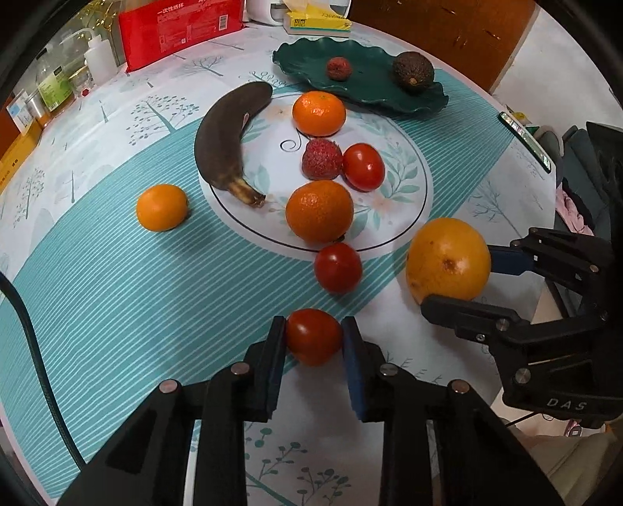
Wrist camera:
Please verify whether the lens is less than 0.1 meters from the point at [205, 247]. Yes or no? no
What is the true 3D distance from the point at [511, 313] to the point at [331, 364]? 0.099 meters
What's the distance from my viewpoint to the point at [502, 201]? 0.200 meters
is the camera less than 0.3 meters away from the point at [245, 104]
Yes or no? yes
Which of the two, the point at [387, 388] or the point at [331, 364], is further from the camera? the point at [331, 364]
